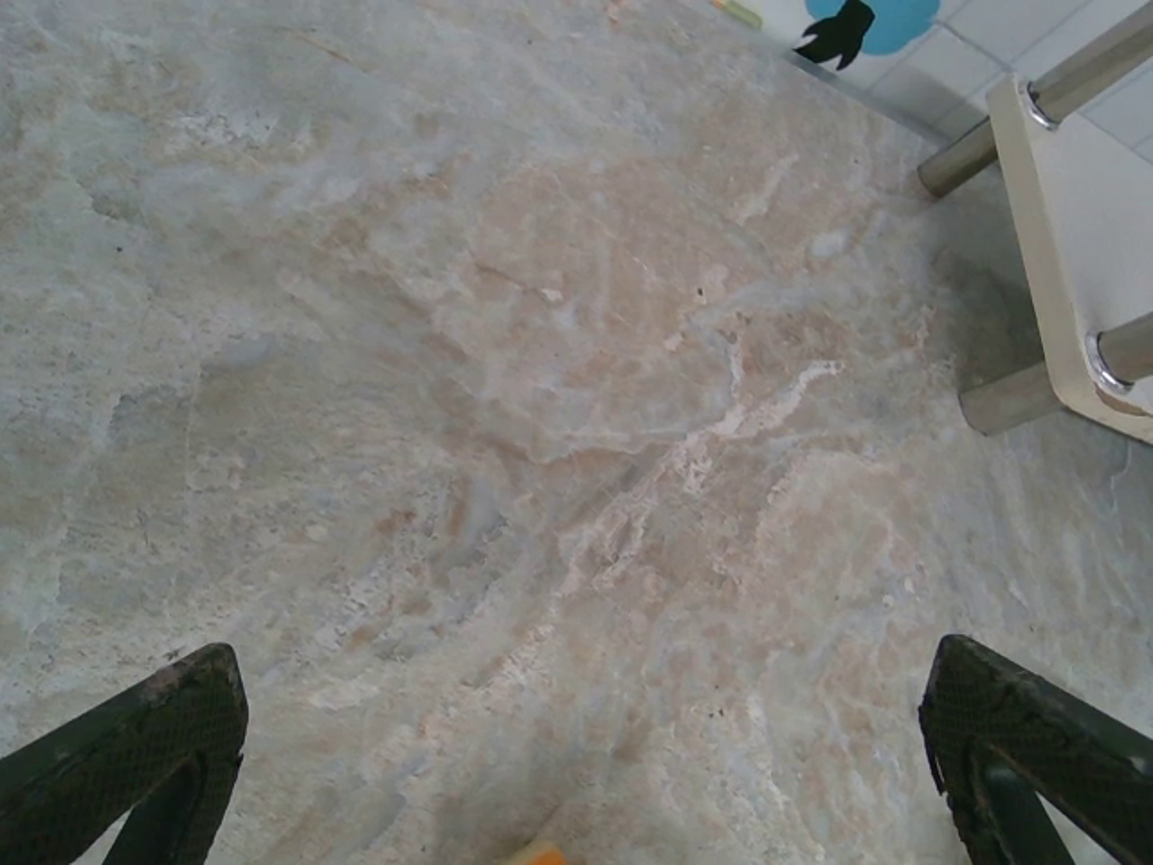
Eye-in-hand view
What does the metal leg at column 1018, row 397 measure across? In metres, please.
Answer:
0.024 m
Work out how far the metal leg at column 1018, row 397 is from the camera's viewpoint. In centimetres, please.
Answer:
33.5 cm
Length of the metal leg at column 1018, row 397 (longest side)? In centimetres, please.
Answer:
4.3 cm
